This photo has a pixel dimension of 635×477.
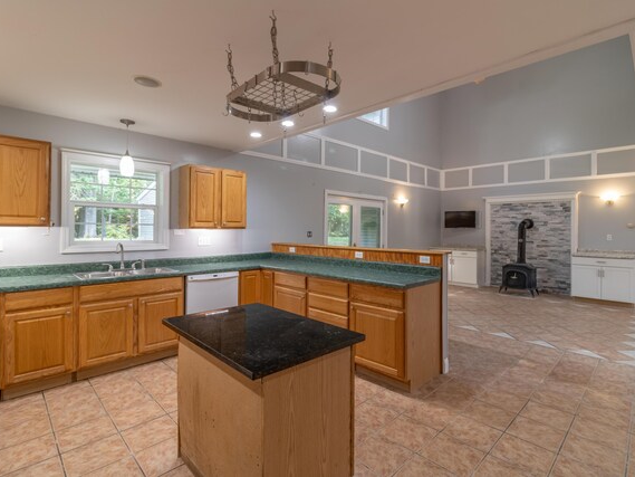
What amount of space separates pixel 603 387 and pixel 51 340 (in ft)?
15.4

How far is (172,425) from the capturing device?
2.30 metres

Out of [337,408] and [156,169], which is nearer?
[337,408]

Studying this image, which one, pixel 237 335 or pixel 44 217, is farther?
pixel 44 217

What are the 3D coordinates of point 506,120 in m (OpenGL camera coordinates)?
(4.46, 2.79, -7.49)

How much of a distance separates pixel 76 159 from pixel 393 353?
364 cm

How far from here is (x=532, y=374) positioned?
2964 mm

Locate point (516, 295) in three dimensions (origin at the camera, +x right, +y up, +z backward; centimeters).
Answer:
(413, -118, -657)

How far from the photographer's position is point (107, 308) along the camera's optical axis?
3.04 meters

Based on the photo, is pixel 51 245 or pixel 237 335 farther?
pixel 51 245

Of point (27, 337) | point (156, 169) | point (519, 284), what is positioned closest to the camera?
point (27, 337)

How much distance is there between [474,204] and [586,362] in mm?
5348

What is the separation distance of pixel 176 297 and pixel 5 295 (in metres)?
1.27

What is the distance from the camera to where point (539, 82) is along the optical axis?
703 cm

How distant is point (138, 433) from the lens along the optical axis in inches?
86.8

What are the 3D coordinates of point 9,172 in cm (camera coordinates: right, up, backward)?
(-257, 55, -285)

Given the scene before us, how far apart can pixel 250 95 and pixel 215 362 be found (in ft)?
4.27

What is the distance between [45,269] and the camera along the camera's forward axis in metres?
3.28

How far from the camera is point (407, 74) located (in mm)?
2253

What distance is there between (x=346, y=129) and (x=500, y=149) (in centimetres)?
402

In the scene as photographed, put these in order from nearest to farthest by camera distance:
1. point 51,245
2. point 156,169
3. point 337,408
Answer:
point 337,408
point 51,245
point 156,169

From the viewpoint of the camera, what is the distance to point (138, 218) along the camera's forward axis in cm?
394

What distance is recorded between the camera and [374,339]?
111 inches
